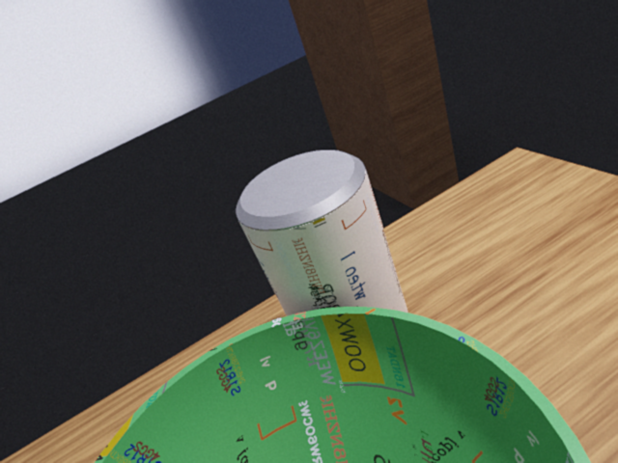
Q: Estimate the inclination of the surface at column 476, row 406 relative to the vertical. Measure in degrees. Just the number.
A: 23
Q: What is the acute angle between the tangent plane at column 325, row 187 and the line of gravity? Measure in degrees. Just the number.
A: 90
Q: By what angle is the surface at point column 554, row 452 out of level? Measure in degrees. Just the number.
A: 78
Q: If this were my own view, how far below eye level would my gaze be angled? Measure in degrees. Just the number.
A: 32
